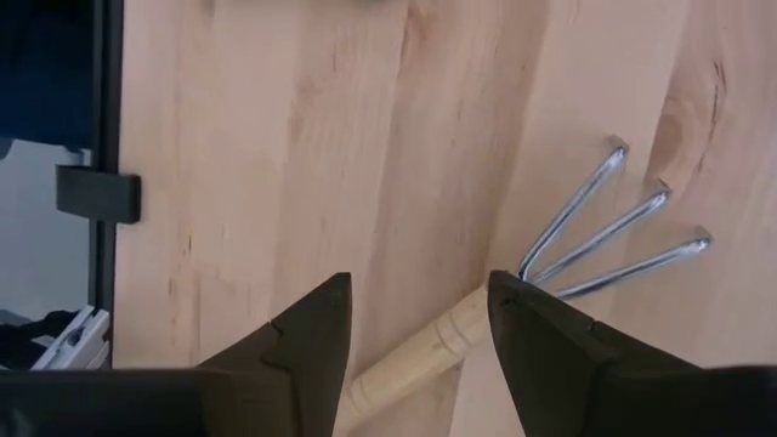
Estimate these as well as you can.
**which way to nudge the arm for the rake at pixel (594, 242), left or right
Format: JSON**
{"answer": "right"}

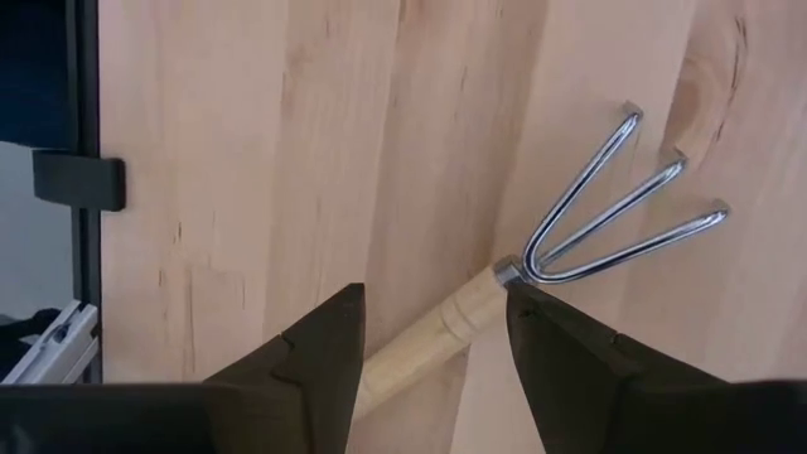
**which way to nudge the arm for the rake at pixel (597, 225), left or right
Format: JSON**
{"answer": "right"}

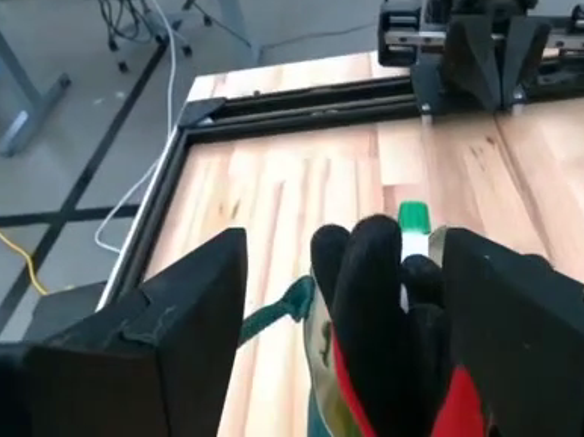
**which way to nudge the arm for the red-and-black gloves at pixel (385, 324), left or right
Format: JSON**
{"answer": "right"}

